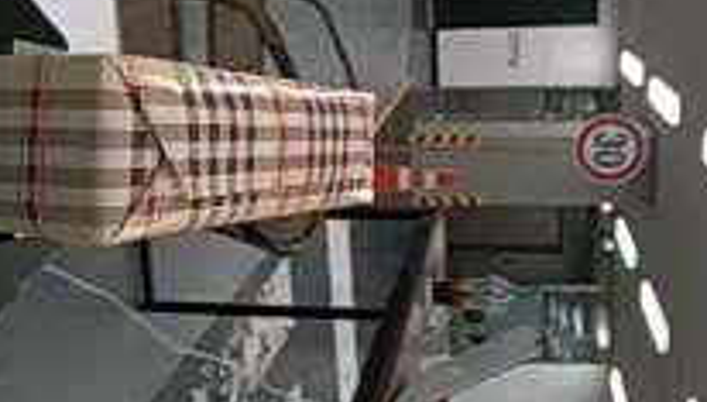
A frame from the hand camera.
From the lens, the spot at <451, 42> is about one thousand centimetres away.
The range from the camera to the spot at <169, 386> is two hundred sixty-one centimetres.
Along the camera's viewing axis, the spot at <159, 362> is two hundred fifty-three centimetres out.
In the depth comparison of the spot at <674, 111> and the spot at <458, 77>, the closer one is the spot at <674, 111>.
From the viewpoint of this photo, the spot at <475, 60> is one thousand three centimetres away.
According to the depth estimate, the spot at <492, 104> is one thousand four centimetres from the camera.
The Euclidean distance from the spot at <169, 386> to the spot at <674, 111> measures five hundred seventy-five centimetres.
